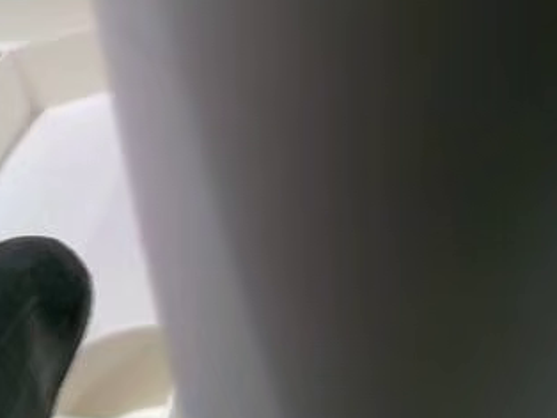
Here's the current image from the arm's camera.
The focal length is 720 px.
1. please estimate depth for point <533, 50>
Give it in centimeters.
~9.0 cm
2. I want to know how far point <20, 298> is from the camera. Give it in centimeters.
~7.8 cm
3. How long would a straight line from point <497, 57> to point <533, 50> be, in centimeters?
~0.4 cm
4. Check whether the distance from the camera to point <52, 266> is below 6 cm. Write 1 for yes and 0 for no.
0
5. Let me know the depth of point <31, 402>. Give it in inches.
~3.0 in
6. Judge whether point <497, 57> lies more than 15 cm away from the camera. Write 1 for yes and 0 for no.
0
